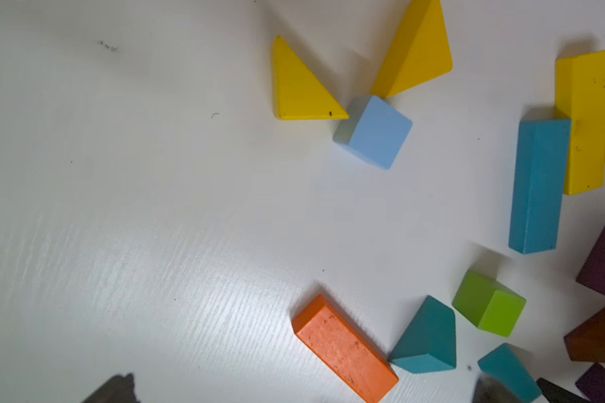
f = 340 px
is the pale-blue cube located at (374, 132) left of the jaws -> No.
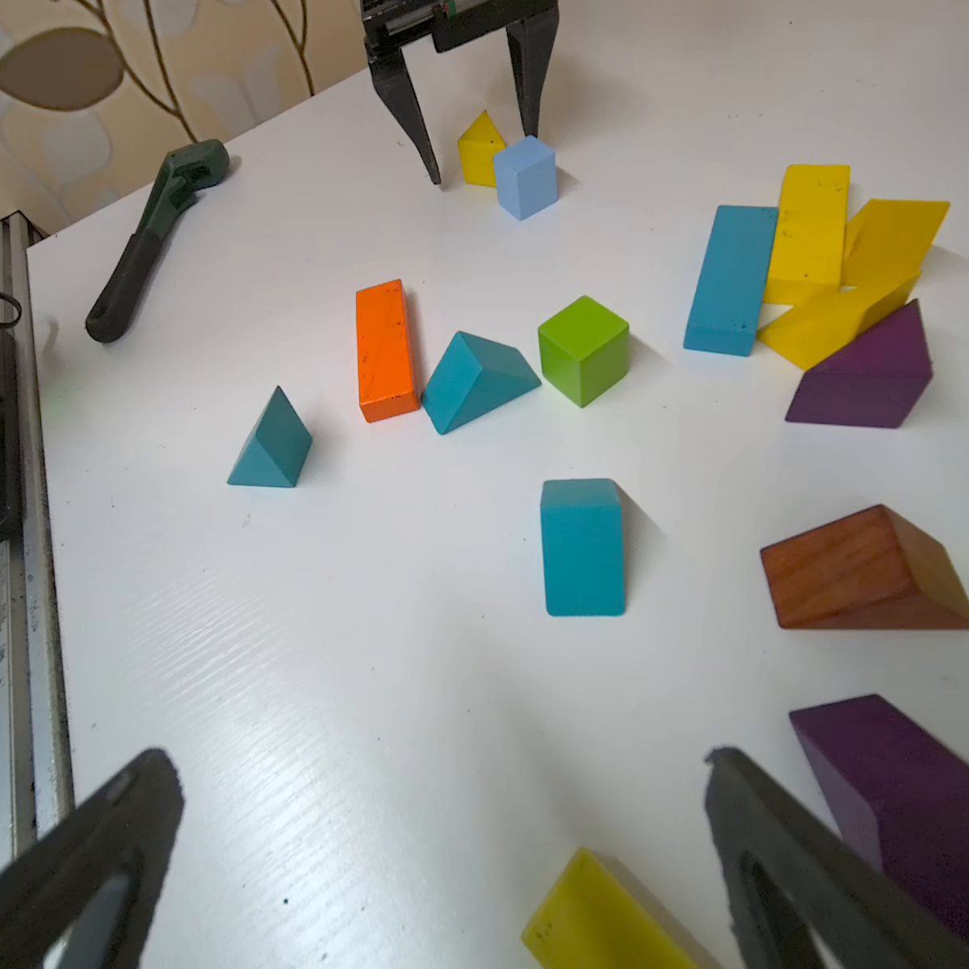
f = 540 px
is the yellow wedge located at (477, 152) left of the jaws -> No.
